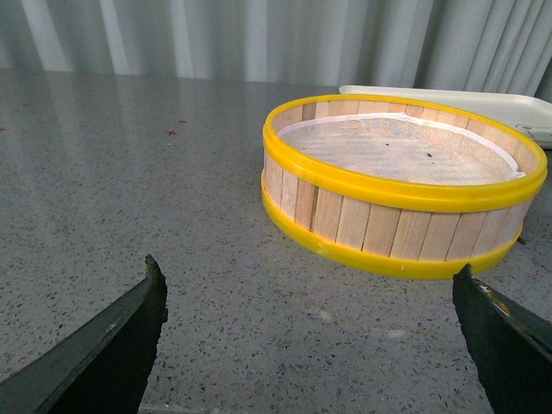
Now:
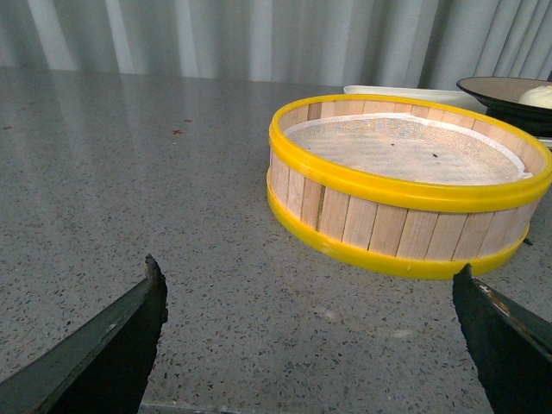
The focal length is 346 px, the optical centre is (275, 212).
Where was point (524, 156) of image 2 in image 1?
[518, 155]
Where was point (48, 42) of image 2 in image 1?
[42, 43]
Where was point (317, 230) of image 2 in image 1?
[311, 231]
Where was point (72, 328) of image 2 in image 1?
[64, 331]
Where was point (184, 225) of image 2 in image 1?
[178, 227]
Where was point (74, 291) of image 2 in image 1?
[67, 294]
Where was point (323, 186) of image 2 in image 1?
[316, 187]
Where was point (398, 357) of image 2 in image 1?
[391, 358]
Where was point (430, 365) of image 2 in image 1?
[424, 365]
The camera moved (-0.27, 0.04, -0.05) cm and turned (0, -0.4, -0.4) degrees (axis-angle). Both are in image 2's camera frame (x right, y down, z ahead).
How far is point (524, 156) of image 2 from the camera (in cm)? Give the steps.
Match in image 1: (518, 155)
Lens distortion: small
Without the rotation = (518, 155) rotated by (0, 0.4, 0.4) degrees = (522, 156)
Disparity in x = 522 − 524 = -2 px, too small to triangulate
Depth ≈ 28.2 cm
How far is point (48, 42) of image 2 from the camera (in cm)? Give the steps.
Match in image 1: (42, 43)
Lens distortion: small
Without the rotation = (42, 43) rotated by (0, 0.4, 0.4) degrees = (47, 42)
Disparity in x = 47 − 48 = -1 px, too small to triangulate
Depth ≈ 70.8 cm
